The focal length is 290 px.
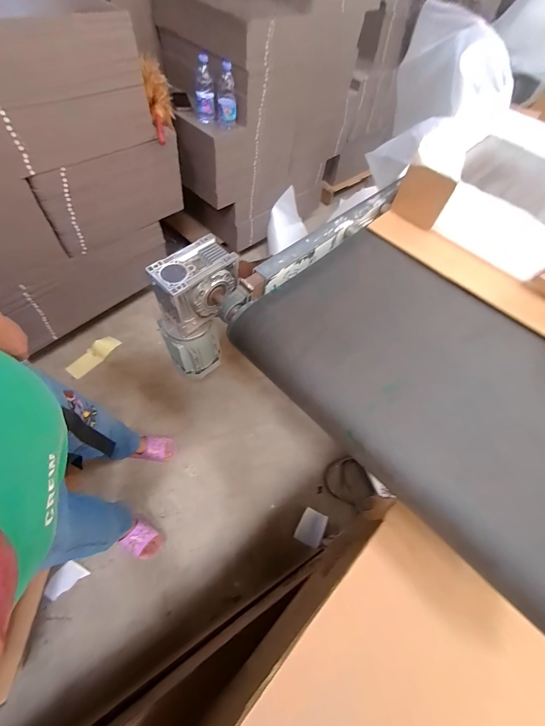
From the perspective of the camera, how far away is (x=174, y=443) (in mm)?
1289

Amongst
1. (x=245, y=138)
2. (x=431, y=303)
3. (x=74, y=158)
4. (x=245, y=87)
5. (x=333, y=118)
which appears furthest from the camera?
(x=333, y=118)

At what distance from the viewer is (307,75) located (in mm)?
1430

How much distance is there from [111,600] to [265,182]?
2.056 metres

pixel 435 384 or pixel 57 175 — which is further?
pixel 57 175

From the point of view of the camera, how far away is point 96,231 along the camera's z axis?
3.759 ft

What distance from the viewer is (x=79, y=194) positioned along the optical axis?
1.014 m

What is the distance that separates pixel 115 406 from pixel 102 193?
886 mm

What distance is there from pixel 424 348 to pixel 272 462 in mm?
815

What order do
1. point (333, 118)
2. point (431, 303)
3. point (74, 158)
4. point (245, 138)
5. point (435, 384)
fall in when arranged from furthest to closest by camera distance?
point (333, 118), point (245, 138), point (74, 158), point (431, 303), point (435, 384)

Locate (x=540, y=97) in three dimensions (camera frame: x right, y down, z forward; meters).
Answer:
(1.500, -1.483, 1.603)

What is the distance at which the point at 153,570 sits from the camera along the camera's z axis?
3.460 ft

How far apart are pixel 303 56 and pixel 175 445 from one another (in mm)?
1919

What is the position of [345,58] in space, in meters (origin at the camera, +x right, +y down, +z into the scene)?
(0.366, -1.525, 1.434)

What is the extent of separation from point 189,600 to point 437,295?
52.36 inches

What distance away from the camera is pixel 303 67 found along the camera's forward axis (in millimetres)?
1399

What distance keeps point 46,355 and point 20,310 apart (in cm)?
34.0

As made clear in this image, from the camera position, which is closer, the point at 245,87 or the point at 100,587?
the point at 100,587

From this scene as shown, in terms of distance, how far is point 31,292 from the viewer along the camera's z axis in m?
1.094

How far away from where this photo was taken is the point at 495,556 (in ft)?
1.565

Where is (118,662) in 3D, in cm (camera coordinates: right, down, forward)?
(-49.7, 96.8, 92.8)

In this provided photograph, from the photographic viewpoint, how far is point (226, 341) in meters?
1.474

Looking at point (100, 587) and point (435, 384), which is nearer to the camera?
point (435, 384)
